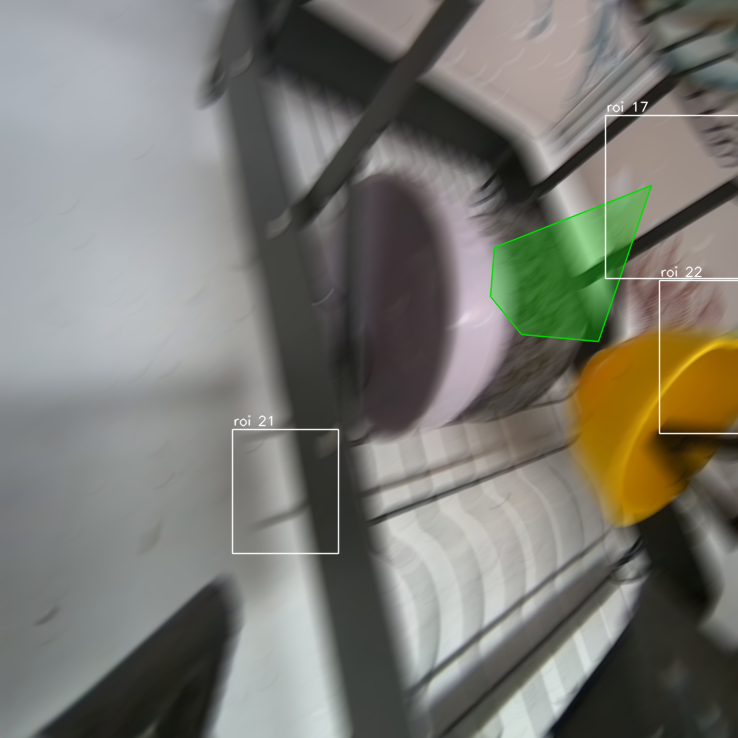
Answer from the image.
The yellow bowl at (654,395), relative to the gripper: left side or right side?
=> right
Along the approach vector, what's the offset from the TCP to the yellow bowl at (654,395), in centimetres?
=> 11.0
